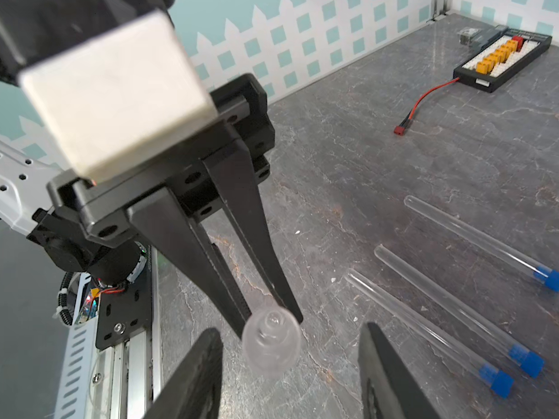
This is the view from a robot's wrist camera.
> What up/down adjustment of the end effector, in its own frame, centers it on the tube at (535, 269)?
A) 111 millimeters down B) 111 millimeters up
A)
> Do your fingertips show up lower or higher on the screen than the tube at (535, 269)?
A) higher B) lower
B)
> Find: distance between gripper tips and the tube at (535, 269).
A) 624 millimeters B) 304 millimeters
B)
